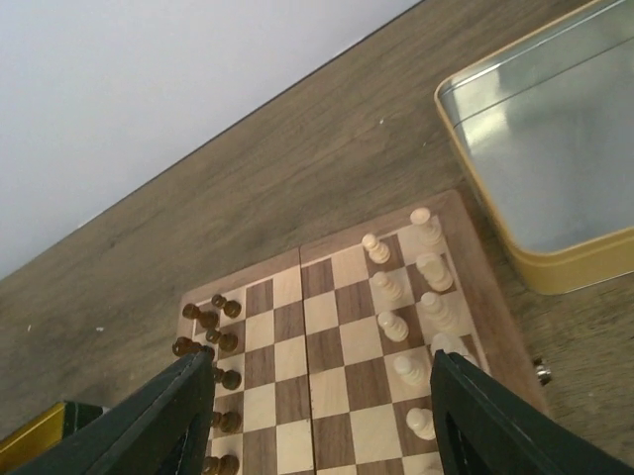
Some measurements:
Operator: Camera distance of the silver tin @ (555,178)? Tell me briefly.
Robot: From the lens, the silver tin @ (555,178) is about 29.1 centimetres away.
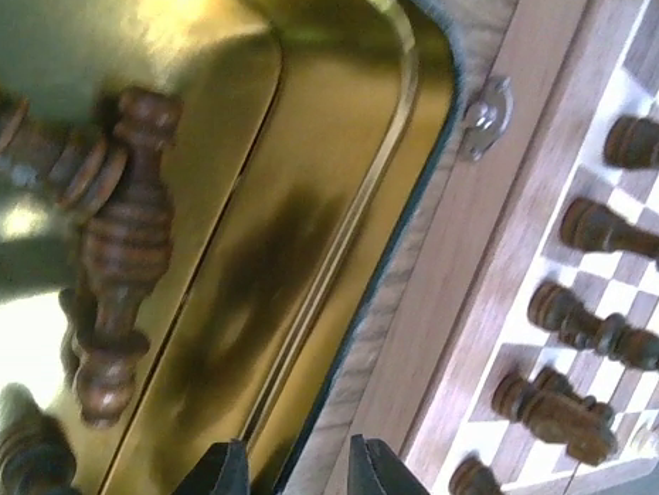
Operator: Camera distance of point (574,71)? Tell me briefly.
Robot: From the lens, point (574,71) is about 16.0 centimetres away.
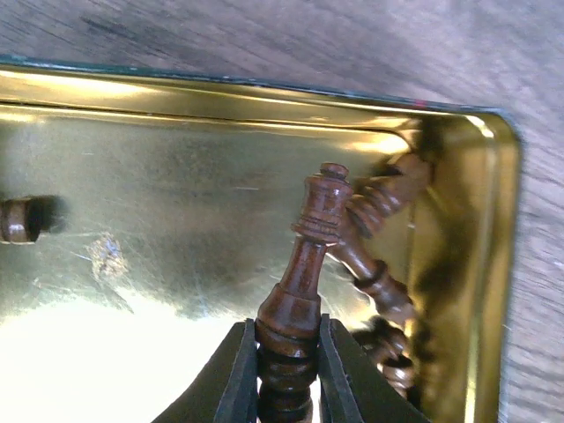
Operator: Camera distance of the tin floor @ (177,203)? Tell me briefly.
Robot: From the lens, the tin floor @ (177,203) is about 12.4 centimetres away.
